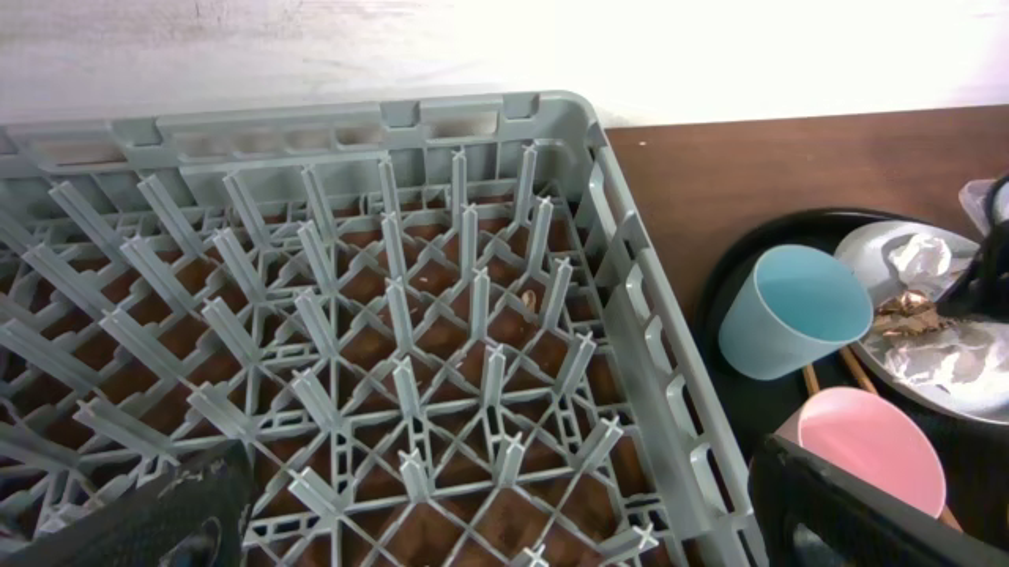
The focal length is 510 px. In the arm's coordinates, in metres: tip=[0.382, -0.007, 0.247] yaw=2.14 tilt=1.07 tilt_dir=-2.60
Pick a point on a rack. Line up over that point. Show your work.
Rack: pixel (631, 268)
Spot straight below the gripper: below the image
Error right in the image ≈ 0.094 m
Error up in the image ≈ 0.181 m
Image right, in the arm's axes = (cos(yaw), sin(yaw)) = (cos(2.14), sin(2.14)) = (-0.539, 0.842)
Image up, in the arm's axes = (-sin(yaw), cos(yaw)) = (-0.842, -0.539)
Move = error right * image right + error up * image up = 0.094 * (-0.539, 0.842) + 0.181 * (-0.842, -0.539) = (-0.203, -0.018) m
Goal = tip + move = (0.382, -0.007) + (-0.203, -0.018) = (0.179, -0.025) m
Length of the move = sqrt((-0.203)^2 + (-0.018)^2) = 0.204 m
Already lined up (within 0.02 m)? 0.204 >= 0.02, so no
